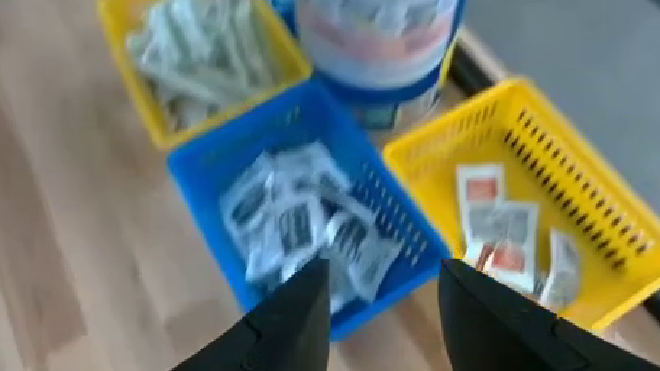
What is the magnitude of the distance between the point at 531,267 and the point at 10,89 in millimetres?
434

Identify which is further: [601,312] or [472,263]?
[472,263]

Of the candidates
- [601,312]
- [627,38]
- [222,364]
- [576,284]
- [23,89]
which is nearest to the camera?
[222,364]

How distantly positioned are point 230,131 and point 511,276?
205mm

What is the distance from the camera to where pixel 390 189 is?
285 millimetres

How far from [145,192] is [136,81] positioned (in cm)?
8.0

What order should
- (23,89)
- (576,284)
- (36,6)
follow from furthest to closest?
(36,6) → (23,89) → (576,284)

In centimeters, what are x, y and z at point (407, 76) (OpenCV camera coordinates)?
(4.9, -6.8, 29.1)

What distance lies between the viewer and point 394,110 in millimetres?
322

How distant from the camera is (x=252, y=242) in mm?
294

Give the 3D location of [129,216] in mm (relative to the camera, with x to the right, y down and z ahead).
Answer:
(-146, 23, 344)

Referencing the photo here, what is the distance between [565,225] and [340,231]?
0.516 feet

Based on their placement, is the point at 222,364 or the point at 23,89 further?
the point at 23,89

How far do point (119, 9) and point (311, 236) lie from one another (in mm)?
245

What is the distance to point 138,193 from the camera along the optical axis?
35.2 centimetres

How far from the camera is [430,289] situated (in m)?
0.308

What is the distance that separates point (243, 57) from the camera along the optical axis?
35.3 cm

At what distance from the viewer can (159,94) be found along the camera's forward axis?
1.142 ft

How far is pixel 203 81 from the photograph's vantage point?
330 millimetres

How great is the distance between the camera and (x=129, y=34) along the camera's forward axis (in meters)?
0.371

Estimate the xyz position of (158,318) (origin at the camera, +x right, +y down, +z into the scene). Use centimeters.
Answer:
(-11.3, 8.8, 31.0)

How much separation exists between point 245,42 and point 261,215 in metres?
0.137

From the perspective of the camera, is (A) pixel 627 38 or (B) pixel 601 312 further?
(A) pixel 627 38
